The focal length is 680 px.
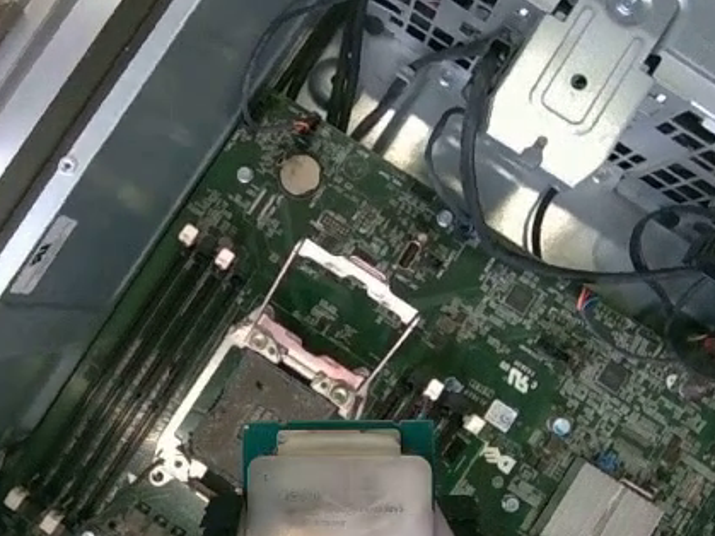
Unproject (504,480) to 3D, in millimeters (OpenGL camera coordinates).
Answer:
(70, -102, -332)

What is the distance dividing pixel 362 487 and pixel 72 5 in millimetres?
320

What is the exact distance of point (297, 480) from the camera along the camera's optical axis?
0.511 feet

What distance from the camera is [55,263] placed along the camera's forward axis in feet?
0.751

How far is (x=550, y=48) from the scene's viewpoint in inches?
10.29

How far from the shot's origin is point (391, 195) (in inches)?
13.28

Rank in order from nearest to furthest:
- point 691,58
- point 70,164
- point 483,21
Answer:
point 70,164
point 691,58
point 483,21

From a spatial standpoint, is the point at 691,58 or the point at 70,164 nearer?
the point at 70,164

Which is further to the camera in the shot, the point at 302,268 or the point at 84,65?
the point at 302,268

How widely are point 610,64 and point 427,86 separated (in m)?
0.112

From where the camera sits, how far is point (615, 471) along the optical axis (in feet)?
1.101

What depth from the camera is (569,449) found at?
1.100 ft

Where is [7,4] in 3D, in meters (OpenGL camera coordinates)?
(-0.187, 0.141, -0.345)

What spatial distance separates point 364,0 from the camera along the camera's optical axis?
1.111 feet

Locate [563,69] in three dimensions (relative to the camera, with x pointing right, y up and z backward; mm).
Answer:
(77, 75, -261)

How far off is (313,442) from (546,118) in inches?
6.33

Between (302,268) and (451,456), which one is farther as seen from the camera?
(302,268)

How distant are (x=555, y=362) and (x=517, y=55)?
0.494ft

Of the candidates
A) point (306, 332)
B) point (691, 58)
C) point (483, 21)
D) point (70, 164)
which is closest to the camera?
point (70, 164)

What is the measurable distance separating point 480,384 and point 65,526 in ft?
0.678

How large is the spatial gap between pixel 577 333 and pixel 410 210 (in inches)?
3.97

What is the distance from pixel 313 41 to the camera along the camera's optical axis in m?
0.353

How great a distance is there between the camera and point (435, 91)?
35.6cm
